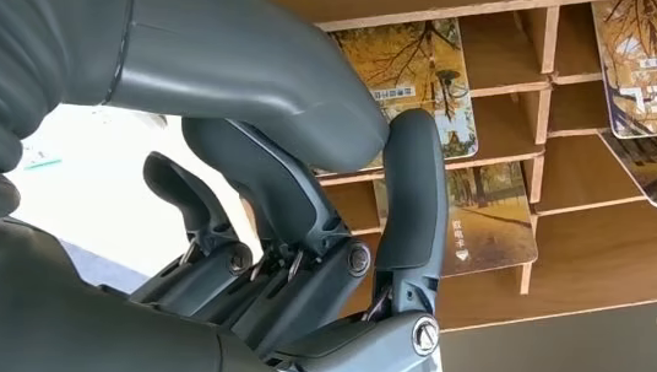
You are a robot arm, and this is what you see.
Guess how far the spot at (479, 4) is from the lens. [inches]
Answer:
5.6 inches
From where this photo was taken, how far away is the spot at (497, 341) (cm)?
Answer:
36.2 centimeters
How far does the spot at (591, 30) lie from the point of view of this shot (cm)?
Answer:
16.0 centimeters
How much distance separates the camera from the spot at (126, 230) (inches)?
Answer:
17.2 inches
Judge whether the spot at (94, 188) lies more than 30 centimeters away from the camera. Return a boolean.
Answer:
True
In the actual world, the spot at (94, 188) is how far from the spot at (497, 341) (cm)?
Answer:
30.1 centimeters
